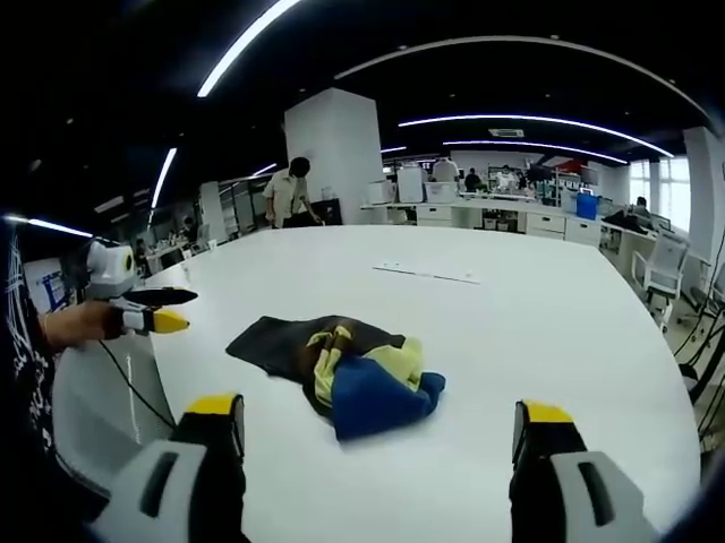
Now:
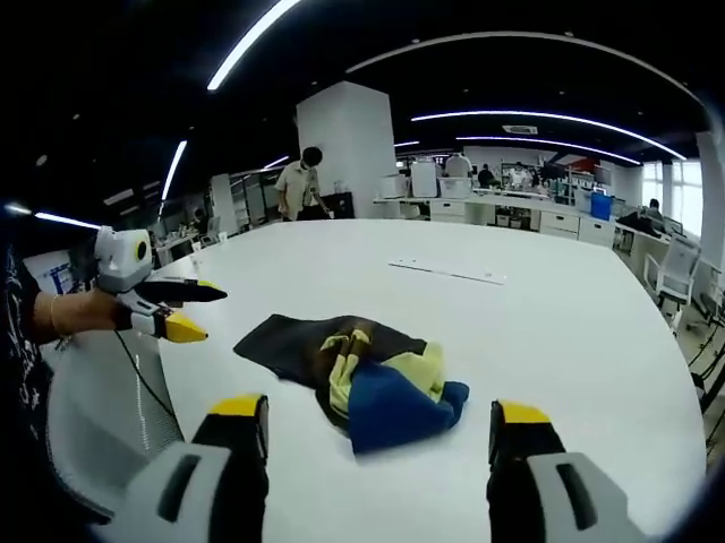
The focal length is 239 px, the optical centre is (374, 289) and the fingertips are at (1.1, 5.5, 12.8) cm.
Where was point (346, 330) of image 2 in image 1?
[329, 328]
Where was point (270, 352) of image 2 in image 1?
[260, 351]
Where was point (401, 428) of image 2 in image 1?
[380, 415]
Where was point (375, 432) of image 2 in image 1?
[357, 420]
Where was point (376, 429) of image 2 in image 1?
[358, 417]
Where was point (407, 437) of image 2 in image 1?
[386, 424]
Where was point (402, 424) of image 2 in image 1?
[381, 412]
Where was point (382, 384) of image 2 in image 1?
[363, 375]
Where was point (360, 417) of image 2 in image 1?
[343, 406]
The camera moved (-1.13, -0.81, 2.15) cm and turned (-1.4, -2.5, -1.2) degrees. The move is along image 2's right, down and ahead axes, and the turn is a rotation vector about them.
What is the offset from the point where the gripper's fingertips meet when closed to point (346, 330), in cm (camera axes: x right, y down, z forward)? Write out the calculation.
In image 1: (329, 328)
Lens distortion: small
Corrected for the turn = (329, 328) rotated by (1.4, 2.5, 1.2) degrees = (339, 321)
Parallax in y = 321 - 330 = -9 px, too small to triangulate
Depth by eye ≈ 28.7 cm
Right of the camera ≈ -3.5 cm
Down from the camera ≈ 5.0 cm
Offset = (right, down, depth) - fingertips = (-3.5, 5.0, 28.7) - (1.1, 5.5, 12.8) = (-4.6, -0.5, 15.9) cm
Would the fingertips close on that exact spot? no
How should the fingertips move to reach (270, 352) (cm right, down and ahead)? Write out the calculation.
In image 1: (260, 351)
Lens distortion: too large to triangulate
Depth by eye ≈ 32.3 cm
Right of the camera ≈ -15.5 cm
Down from the camera ≈ 9.4 cm
Offset = (right, down, depth) - fingertips = (-15.5, 9.4, 32.3) - (1.1, 5.5, 12.8) = (-16.6, 3.9, 19.5) cm
Would the fingertips close on that exact spot? no
